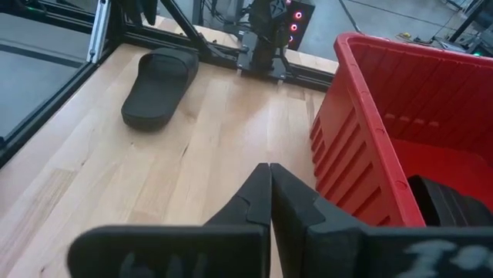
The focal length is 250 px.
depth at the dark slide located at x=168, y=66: 49 cm
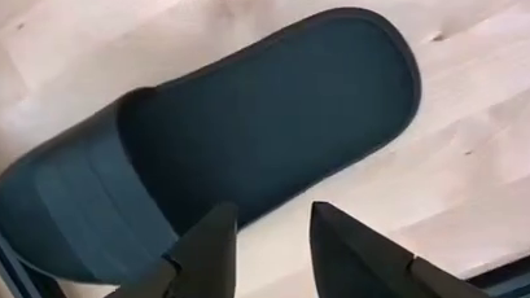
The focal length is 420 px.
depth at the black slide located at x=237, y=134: 23 cm
